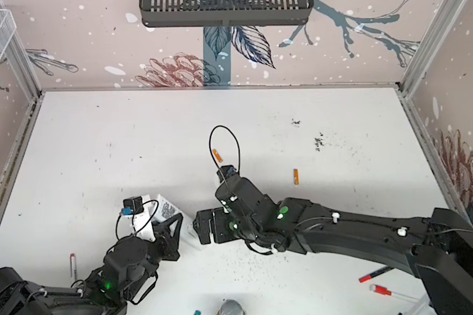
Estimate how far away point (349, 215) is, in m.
0.563
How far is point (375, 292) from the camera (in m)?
0.839
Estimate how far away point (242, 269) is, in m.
0.876
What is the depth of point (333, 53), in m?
1.207
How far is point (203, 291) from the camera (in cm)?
84.9
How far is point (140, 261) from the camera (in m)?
0.658
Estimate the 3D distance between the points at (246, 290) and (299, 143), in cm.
43.6
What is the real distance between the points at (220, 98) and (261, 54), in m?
0.190
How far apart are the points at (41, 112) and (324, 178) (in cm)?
86.1
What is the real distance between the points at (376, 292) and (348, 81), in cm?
67.8
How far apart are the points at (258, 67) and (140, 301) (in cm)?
78.5
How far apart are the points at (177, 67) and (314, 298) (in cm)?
75.9
